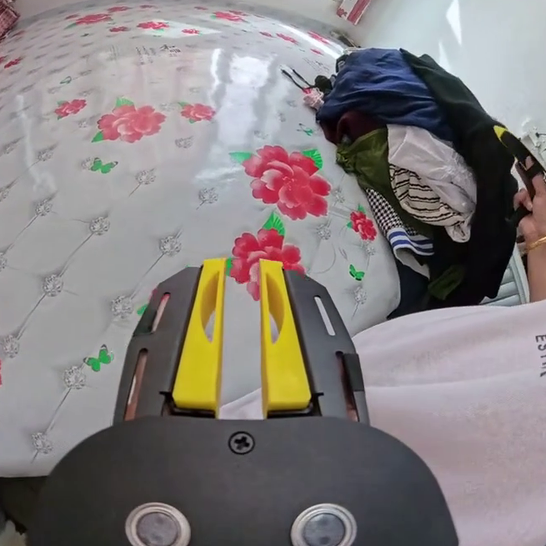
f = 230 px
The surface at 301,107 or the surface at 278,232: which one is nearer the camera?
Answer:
surface at 278,232
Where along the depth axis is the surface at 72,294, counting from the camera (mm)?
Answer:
240
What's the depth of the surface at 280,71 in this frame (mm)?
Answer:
655
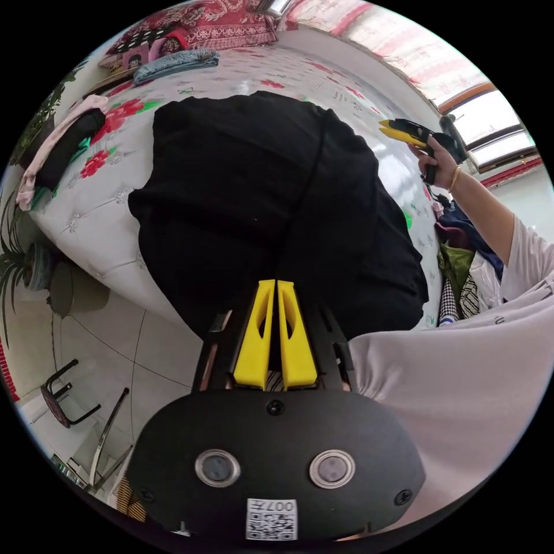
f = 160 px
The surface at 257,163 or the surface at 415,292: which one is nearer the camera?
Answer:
surface at 257,163
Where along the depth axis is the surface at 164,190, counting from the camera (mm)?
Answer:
153
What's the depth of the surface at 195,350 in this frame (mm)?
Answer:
824
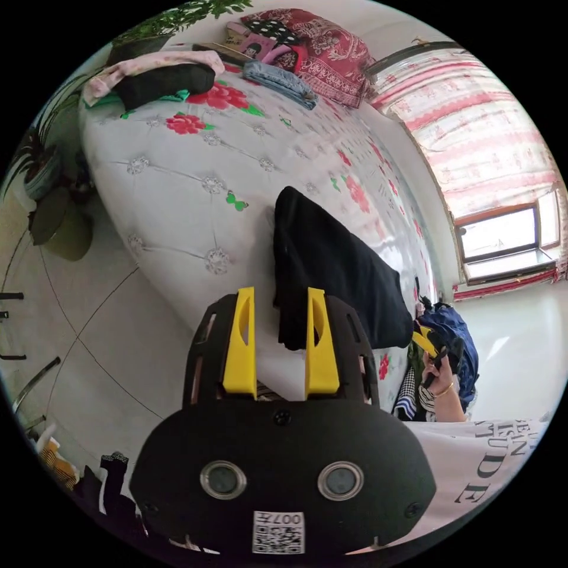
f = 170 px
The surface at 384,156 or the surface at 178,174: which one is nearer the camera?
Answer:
surface at 178,174
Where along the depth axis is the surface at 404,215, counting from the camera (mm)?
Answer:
886
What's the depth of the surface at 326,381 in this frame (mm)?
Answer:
63
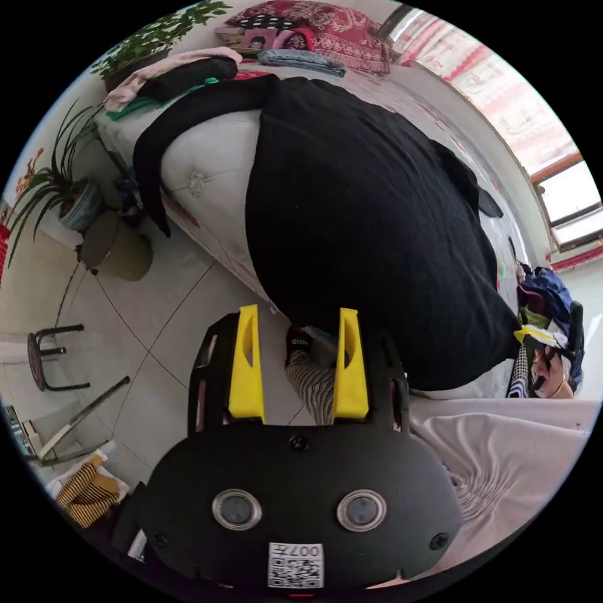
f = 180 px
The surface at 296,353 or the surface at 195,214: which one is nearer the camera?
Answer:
surface at 195,214
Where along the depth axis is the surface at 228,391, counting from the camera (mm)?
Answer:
65
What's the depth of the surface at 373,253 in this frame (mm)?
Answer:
154
